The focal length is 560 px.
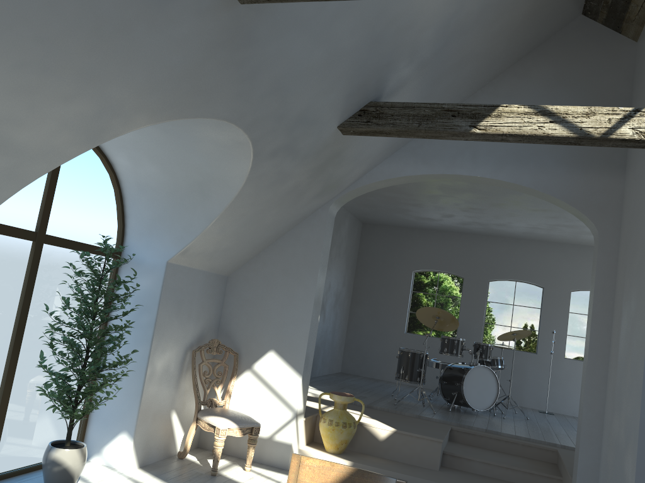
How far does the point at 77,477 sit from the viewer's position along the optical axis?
4173 millimetres

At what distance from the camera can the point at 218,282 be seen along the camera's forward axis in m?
5.87

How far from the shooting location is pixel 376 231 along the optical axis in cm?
1099

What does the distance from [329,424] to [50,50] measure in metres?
4.43

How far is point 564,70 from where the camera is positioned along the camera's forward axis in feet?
17.5

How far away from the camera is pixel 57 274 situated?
4.47m

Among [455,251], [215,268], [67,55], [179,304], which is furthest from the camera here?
[455,251]

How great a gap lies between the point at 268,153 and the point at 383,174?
173cm

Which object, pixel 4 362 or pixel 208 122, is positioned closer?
pixel 208 122

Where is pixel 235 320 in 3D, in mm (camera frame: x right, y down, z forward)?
(-930, 843, 5955)

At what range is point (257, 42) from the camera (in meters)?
3.23

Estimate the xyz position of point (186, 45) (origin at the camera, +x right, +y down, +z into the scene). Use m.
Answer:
(-0.72, -1.04, 2.95)

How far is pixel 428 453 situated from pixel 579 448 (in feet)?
5.18

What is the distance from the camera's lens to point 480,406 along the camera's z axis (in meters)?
7.75

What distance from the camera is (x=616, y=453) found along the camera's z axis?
413 centimetres

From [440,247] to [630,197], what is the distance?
5.89 metres

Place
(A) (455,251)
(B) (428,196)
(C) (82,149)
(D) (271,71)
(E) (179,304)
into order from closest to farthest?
(C) (82,149) < (D) (271,71) < (E) (179,304) < (B) (428,196) < (A) (455,251)

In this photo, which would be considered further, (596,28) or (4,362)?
(596,28)

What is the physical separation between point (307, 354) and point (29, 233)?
2.81 m

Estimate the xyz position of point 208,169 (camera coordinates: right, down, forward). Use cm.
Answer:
(-93, -59, 455)

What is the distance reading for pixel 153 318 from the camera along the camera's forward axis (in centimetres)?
491

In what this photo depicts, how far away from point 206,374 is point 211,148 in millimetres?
2414

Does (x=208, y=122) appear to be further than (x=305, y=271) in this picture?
No
